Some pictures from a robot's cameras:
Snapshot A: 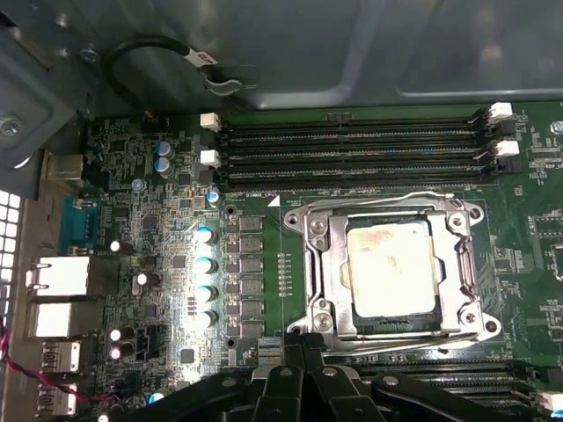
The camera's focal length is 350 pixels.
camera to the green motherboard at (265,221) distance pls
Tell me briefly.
Close to 18.4 centimeters.
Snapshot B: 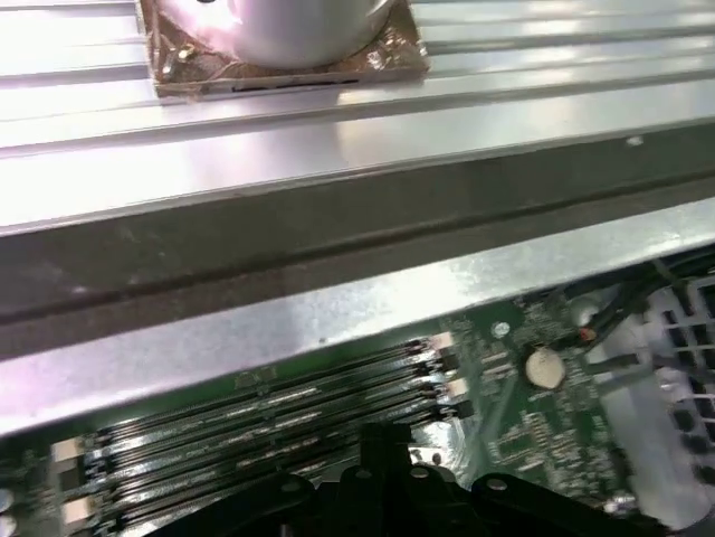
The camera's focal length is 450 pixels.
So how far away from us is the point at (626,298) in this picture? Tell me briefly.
Somewhere near 25.2 centimeters.
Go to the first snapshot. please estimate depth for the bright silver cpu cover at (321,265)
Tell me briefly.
17.3 centimeters from the camera.
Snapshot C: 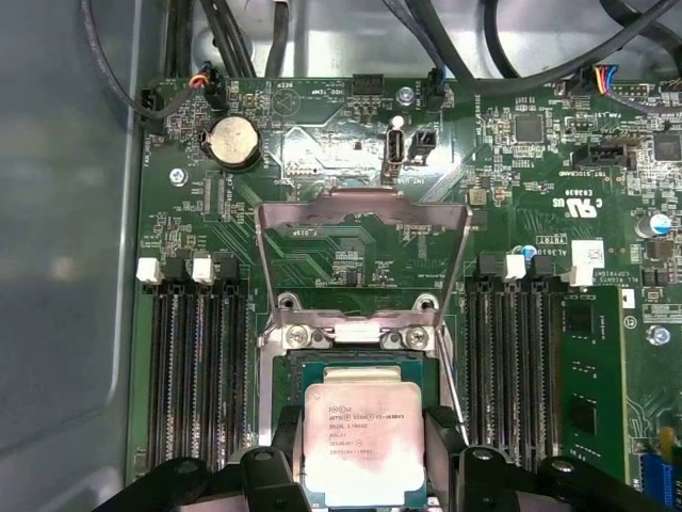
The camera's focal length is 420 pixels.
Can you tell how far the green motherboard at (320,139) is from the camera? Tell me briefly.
Maybe 17.8 centimeters.
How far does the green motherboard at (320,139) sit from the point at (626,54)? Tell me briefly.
Roughly 14.8 centimeters.
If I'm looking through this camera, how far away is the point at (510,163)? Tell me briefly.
Looks like 17.7 centimeters.
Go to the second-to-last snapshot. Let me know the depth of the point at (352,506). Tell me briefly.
9.5 centimeters from the camera.
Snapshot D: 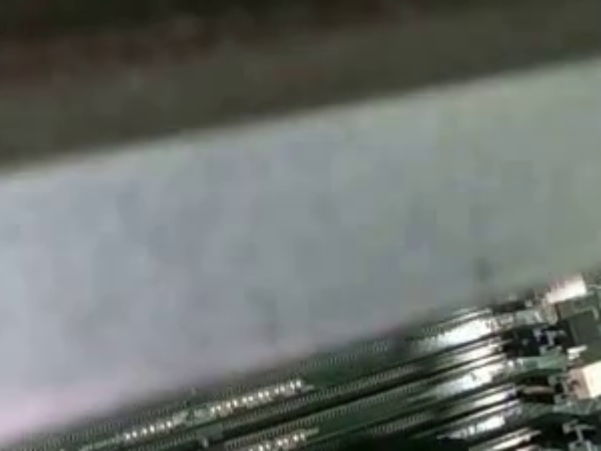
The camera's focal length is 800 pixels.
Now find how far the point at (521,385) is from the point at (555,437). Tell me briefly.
Best guess: 1.3 centimeters.
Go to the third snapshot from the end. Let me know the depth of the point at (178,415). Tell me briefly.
Around 17.8 centimeters.
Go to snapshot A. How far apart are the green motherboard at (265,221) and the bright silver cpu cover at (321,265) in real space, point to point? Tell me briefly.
Just about 3.7 centimeters.
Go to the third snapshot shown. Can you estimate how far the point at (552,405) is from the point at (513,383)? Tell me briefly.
Roughly 1.7 centimeters.
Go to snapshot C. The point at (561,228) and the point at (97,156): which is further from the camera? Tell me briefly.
The point at (561,228) is the more distant one.
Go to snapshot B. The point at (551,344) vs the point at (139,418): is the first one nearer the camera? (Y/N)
N
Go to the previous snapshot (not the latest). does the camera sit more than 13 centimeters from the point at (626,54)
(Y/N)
Y
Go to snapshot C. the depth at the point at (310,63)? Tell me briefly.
Around 19.7 centimeters.
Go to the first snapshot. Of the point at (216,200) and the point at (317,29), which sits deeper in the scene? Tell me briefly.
The more distant is the point at (216,200).
